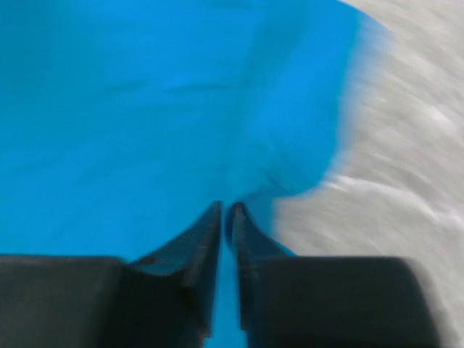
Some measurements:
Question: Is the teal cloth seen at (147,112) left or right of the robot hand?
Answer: It's left for the teal cloth seen at (147,112).

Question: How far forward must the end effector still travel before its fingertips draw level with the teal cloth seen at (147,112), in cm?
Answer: Something like 13.5cm.

